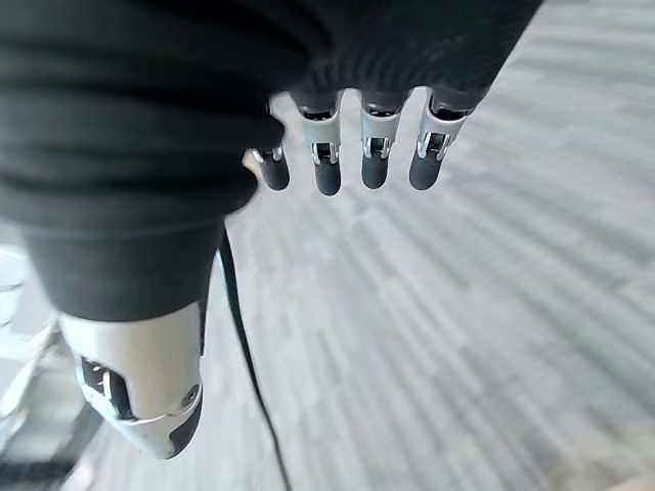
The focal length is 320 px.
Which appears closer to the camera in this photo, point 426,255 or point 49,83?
point 49,83

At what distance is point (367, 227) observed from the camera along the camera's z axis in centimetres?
111.1

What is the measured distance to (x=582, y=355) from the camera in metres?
0.58

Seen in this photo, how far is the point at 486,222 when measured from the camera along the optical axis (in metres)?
0.80

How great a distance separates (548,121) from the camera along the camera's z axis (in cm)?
79.2

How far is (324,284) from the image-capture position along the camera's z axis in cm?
117.4

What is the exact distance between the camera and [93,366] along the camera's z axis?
96 mm

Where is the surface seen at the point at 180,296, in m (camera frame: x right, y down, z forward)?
(-0.036, 0.010, 0.089)

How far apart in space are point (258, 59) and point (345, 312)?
3.393 feet

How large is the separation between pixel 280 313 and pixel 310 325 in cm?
20.6

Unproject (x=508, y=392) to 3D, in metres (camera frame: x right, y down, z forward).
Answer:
(0.392, 0.263, 0.649)

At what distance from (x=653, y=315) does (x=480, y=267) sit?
1.000 feet

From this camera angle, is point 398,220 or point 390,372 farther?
point 398,220

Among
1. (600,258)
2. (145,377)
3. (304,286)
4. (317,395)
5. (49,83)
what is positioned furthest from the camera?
(304,286)

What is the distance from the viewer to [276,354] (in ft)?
4.10

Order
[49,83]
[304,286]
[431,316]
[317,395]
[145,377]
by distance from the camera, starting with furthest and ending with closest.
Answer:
1. [304,286]
2. [317,395]
3. [431,316]
4. [145,377]
5. [49,83]

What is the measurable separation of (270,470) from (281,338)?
0.43 metres

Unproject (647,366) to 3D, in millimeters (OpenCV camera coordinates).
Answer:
(543, 172, 515)

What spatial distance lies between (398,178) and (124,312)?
1.10 metres

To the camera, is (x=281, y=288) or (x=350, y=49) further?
(x=281, y=288)

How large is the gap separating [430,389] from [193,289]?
2.608ft

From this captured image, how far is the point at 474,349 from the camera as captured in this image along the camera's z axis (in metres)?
0.72

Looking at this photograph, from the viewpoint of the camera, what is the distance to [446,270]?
83.6 cm
